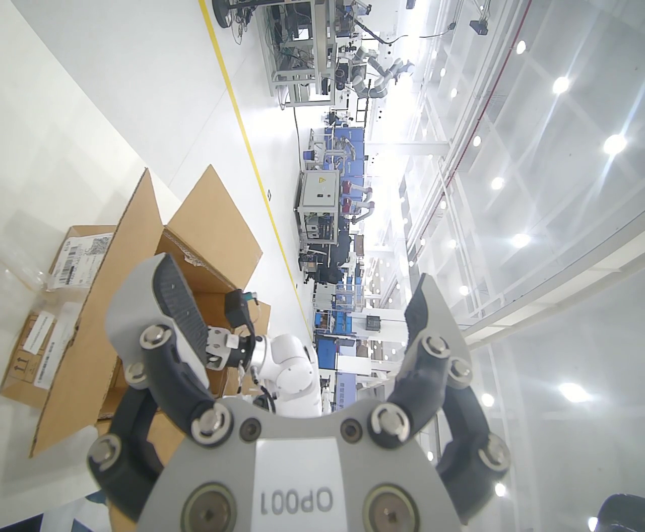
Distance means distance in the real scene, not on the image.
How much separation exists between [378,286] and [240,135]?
5800 mm

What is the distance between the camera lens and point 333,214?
515.9 cm

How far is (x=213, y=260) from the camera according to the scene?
43.7 centimetres

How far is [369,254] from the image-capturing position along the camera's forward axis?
696.9 centimetres

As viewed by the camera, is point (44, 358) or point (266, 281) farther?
point (266, 281)

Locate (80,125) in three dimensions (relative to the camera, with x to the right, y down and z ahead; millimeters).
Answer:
(-344, -207, 340)

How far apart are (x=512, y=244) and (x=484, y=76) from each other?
3.193 metres

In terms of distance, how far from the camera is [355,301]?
6914 mm

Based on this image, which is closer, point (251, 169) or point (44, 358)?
point (44, 358)

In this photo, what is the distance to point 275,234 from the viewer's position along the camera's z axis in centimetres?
362.2

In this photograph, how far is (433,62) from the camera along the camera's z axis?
211.33 inches

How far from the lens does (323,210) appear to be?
4.964 metres

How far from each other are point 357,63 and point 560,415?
18.825ft

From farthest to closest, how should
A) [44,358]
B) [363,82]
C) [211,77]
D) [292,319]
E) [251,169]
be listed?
[292,319], [363,82], [251,169], [211,77], [44,358]

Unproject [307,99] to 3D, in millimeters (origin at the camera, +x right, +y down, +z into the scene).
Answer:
(19, -2508, 3658)

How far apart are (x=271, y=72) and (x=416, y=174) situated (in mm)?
5126

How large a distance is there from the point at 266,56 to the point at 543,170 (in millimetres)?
4169

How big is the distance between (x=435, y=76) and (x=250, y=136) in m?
5.879

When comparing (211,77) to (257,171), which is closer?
(211,77)

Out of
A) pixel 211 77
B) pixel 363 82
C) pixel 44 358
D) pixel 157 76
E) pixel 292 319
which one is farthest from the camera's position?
pixel 292 319

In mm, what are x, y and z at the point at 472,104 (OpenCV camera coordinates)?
(3367, -3190, 4652)

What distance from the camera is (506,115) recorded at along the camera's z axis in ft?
13.203

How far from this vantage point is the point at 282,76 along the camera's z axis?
10.278 ft
